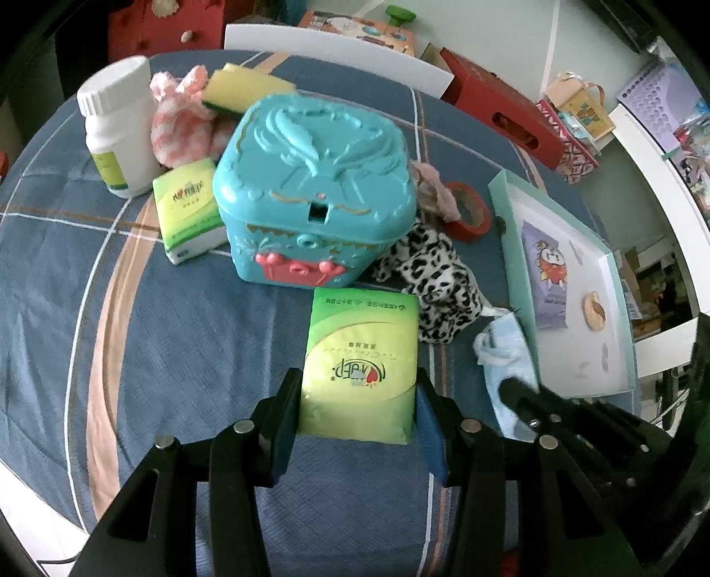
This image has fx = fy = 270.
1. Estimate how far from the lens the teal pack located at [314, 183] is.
about 8.7 cm
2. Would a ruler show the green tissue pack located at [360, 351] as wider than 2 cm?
yes
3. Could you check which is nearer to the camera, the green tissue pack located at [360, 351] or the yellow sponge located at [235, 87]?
the green tissue pack
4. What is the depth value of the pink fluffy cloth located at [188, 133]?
about 13.6 cm
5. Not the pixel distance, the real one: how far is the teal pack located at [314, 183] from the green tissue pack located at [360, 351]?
about 6.6 cm
